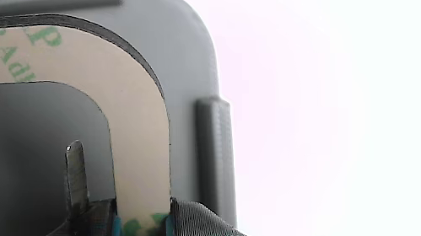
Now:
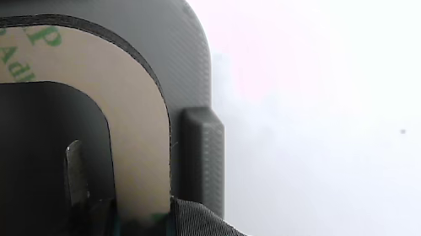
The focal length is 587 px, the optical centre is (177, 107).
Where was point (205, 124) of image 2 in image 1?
[214, 103]
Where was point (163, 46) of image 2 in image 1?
[177, 47]
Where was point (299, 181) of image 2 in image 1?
[305, 175]
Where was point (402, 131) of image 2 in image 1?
[395, 127]
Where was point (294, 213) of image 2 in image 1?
[303, 205]
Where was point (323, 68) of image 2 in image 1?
[319, 73]
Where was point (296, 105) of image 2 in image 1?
[297, 107]
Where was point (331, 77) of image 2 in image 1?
[327, 80]
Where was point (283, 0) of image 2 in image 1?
[280, 15]
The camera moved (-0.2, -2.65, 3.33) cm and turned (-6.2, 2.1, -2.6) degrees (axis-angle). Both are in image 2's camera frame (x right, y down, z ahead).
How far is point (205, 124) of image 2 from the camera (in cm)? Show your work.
Same point in image 1: (214, 103)
Lens distortion: small
Corrected for the turn = (214, 103) rotated by (6.2, -2.1, 2.6) degrees = (194, 40)
Parallax in y = 40 - 124 = -84 px
Pixels from centre = 40 - 107 = -67 px
Depth = (focal length · move down - pixels from centre · move ahead) / parallax = (587 · (-2.65) - (-67) · 3.33) / (-84) = (-1555.55 - (-223.11)) / (-84) = -1332.44 / (-84) = 15.9 cm
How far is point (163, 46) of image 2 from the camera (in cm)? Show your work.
Same point in image 1: (177, 47)
Lens distortion: small
Corrected for the turn = (177, 47) rotated by (6.2, -2.1, 2.6) degrees = (160, -19)
Parallax in y = -19 - 46 = -65 px
Pixels from centre = -19 - 107 = -126 px
Depth = (focal length · move down - pixels from centre · move ahead) / parallax = (587 · (-2.65) - (-126) · 3.33) / (-65) = (-1555.55 - (-419.58)) / (-65) = -1135.97 / (-65) = 17.5 cm
